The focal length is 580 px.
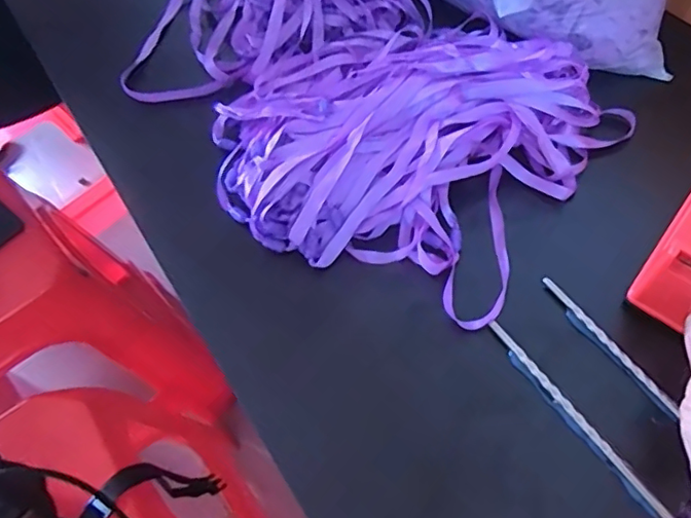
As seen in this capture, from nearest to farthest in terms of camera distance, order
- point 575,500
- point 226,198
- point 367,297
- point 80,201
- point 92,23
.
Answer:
1. point 575,500
2. point 367,297
3. point 226,198
4. point 92,23
5. point 80,201

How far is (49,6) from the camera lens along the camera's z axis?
0.708 m

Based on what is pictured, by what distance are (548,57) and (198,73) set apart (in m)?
0.340

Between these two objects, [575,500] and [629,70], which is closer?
[575,500]

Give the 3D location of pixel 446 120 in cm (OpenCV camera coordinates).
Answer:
(7.6, -10.3, 42.0)

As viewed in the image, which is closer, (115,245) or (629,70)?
(629,70)

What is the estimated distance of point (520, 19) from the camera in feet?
1.525

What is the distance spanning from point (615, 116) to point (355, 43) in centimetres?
23.0

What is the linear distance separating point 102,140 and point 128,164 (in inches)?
1.87

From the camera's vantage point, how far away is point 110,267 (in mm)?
1373

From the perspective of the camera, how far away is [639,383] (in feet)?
1.096

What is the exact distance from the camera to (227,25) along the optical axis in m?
0.560

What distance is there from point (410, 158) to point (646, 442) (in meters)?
0.235

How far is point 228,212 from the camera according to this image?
45.5cm

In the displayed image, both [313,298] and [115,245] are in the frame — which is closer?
[313,298]

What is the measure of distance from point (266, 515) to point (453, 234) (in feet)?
2.606

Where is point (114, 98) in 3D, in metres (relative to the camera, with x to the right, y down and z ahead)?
(-0.206, -0.149, 0.564)

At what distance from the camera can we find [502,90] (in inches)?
16.77

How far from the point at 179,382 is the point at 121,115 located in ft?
2.962

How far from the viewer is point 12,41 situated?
0.950 meters

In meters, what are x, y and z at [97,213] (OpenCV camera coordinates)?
(-0.521, -0.105, 1.355)

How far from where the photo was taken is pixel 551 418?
0.334 m

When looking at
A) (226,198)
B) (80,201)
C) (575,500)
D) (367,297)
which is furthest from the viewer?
(80,201)
